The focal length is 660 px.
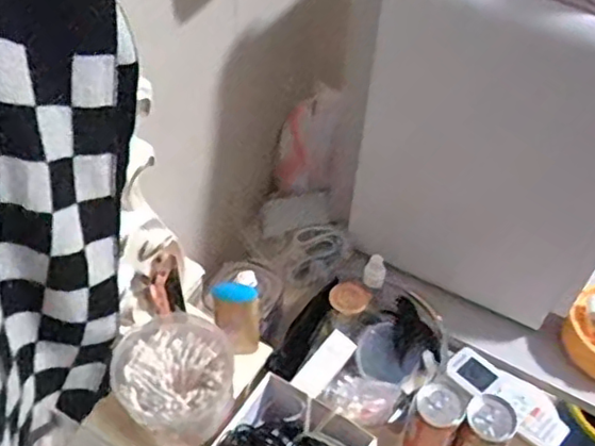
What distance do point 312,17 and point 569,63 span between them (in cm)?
39.1

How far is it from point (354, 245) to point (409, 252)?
0.247ft

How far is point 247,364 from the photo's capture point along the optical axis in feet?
2.42

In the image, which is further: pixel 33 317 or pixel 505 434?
pixel 505 434

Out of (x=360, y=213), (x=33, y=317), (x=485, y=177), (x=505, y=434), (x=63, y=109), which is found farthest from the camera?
(x=360, y=213)

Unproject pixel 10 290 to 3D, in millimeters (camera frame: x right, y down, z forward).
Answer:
(-201, 47, 468)

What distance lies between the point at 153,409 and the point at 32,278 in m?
0.22

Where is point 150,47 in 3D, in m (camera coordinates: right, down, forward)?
(-0.157, -0.188, 0.716)

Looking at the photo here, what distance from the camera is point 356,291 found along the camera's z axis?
81.6 cm

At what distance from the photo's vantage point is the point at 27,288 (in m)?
0.48

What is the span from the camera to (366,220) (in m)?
0.89

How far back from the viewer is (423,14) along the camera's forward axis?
2.176 ft

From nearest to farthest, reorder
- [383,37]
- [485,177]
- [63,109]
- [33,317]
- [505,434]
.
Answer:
[63,109] < [33,317] < [505,434] < [383,37] < [485,177]

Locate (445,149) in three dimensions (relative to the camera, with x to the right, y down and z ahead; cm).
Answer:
(18.0, -8.9, 79.3)

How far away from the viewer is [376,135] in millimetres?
808

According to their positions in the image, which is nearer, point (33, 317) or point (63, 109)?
point (63, 109)

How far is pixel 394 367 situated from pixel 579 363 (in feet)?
0.80

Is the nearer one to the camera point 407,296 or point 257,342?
point 257,342

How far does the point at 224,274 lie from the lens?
0.80m

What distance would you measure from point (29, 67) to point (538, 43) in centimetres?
47.0

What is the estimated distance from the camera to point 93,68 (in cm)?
43.0

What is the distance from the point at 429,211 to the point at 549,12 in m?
0.32

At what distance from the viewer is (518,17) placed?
2.044 ft
